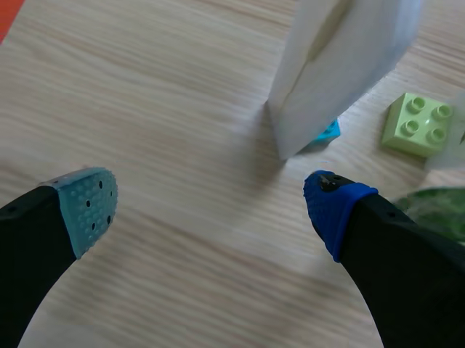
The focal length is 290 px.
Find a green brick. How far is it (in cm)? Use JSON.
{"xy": [417, 123], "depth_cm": 18.2}
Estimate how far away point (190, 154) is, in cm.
20.0
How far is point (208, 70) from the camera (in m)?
0.210
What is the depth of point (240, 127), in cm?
20.4
